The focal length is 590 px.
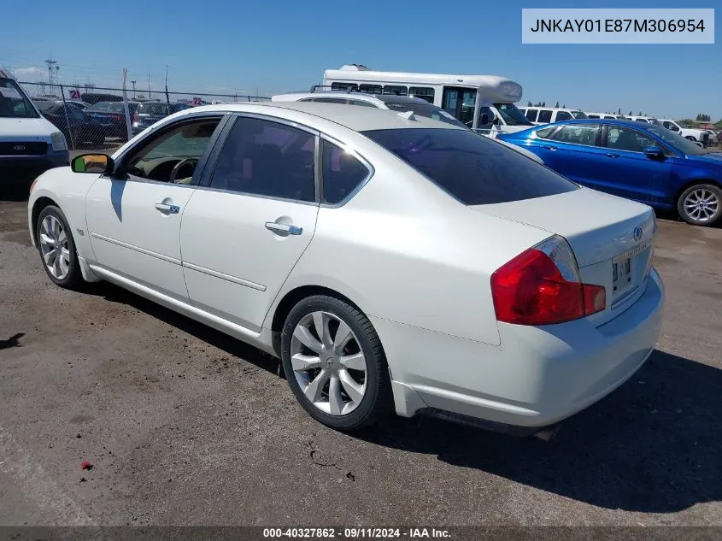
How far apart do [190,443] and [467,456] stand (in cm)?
136

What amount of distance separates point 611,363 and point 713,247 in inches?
263

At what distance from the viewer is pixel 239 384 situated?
350 cm

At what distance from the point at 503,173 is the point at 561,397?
1340 mm

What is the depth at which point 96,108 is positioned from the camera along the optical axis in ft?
69.6

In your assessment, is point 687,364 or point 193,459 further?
point 687,364

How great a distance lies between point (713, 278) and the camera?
6391 millimetres

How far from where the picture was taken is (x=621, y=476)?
9.07ft

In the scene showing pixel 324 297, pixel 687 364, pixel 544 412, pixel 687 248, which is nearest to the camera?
pixel 544 412

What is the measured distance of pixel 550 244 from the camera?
237 cm

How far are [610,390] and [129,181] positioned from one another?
3.27 meters

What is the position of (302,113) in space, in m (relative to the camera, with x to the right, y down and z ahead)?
(-0.33, -0.88, 3.29)

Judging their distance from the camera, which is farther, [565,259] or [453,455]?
[453,455]

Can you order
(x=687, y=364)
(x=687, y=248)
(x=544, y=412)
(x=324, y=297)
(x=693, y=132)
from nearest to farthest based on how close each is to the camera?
(x=544, y=412) < (x=324, y=297) < (x=687, y=364) < (x=687, y=248) < (x=693, y=132)

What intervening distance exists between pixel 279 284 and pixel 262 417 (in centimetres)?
73

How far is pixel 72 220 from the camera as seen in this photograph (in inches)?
178

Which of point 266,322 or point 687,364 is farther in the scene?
point 687,364

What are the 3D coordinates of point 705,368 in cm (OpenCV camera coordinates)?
(233, 66, 396)

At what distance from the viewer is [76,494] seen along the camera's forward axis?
249 cm

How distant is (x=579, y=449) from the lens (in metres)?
2.97

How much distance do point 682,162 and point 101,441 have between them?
9520 mm

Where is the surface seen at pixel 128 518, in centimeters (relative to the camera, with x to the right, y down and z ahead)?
(-94, 100, 237)

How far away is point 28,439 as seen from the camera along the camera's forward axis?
2852 mm
